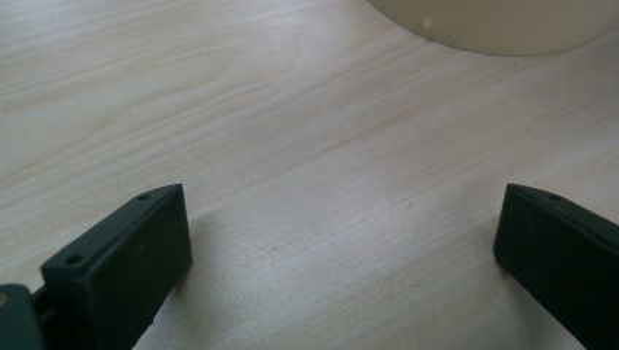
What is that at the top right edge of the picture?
The rounded bottom of a beige object
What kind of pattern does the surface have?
It has a pale wood-grain pattern with faint streaks running diagonally.
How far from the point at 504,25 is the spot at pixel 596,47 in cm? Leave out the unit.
6.1
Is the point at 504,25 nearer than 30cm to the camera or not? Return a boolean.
True
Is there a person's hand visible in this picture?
No, there isn't.
